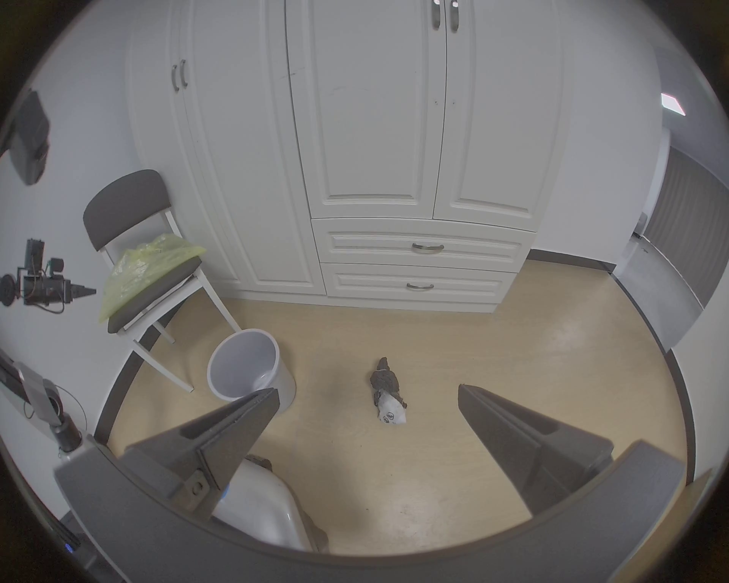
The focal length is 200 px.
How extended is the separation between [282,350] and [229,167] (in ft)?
2.35

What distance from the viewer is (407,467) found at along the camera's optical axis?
454 mm

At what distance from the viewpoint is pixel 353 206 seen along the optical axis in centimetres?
58.3

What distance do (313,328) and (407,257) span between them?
1.658 ft

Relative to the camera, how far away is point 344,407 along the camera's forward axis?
60.4 centimetres

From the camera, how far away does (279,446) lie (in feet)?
1.64

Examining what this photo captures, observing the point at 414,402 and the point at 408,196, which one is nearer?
the point at 408,196

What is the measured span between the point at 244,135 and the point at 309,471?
1.02 metres

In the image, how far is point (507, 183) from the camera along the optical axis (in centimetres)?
46.1

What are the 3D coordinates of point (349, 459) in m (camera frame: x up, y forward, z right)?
(-0.500, 0.479, -0.044)

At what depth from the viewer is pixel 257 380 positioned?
0.66 metres

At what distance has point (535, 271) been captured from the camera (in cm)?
109.8

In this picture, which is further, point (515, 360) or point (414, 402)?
point (515, 360)

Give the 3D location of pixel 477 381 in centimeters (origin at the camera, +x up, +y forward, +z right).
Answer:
(-33.1, 63.6, 42.1)

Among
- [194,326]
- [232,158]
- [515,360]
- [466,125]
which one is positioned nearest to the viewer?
[466,125]

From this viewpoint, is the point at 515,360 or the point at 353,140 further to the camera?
the point at 515,360

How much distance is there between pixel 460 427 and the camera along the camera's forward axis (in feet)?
1.72

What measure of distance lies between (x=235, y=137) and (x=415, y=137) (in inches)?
21.15

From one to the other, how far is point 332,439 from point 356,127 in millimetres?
903

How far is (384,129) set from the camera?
1.379 feet

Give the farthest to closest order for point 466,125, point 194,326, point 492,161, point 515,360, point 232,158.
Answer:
point 194,326, point 515,360, point 232,158, point 492,161, point 466,125

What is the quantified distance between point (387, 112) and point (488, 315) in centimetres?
91.5

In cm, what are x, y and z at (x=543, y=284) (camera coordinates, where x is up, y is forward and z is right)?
(5.0, 99.6, 115.1)
